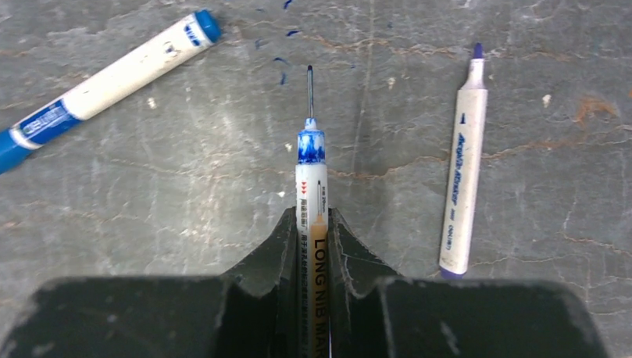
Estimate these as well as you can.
Operator: From where this photo was taken, how far away is point column 310, row 98? (in cm) Answer in JSON.
Robot: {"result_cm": 16.2}
Operator: Depth of point column 228, row 198 from the viewer? (in cm) Answer in JSON.
Robot: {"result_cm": 17.5}
Operator: If you measured straight from point column 558, row 216 to point column 228, row 198 with a ruler, what would you get? (in cm) Answer in JSON.
Robot: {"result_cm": 16.5}
Operator: please estimate depth for point column 205, row 109
(in cm) Answer in JSON.
Robot: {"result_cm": 16.7}
Operator: Range to point column 558, row 216? (in cm) Answer in JSON.
Robot: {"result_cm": 16.4}
Operator: Estimate depth: point column 625, row 327. (in cm) Answer in JSON.
Robot: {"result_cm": 17.1}
